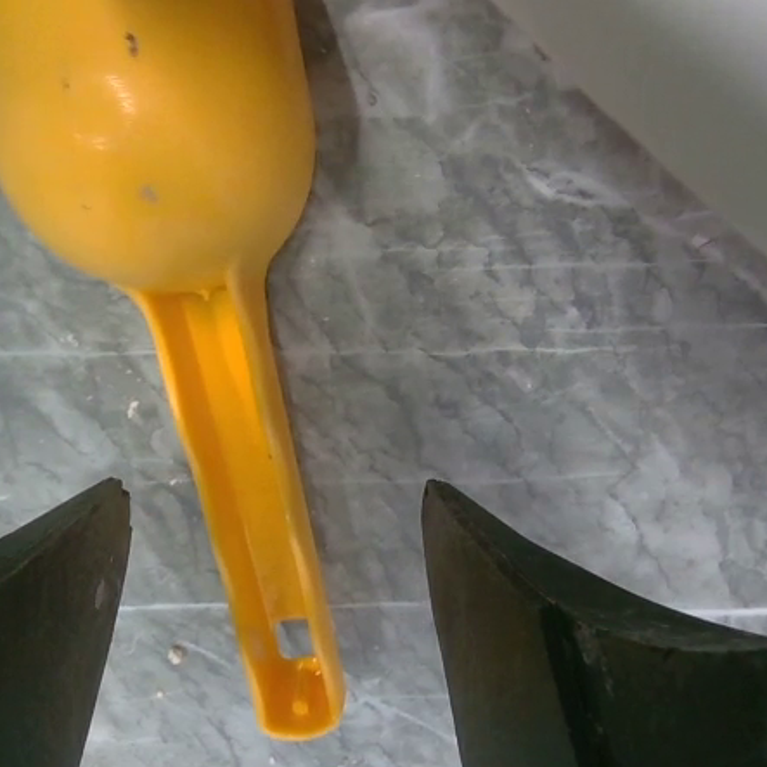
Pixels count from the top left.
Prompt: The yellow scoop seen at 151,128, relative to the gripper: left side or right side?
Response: From what I can see, left.

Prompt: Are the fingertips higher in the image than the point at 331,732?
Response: Yes.

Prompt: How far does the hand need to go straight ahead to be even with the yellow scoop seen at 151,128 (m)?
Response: 0.021 m.

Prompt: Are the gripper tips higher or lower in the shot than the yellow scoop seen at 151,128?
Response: In the shot, the gripper tips appear lower than the yellow scoop seen at 151,128.

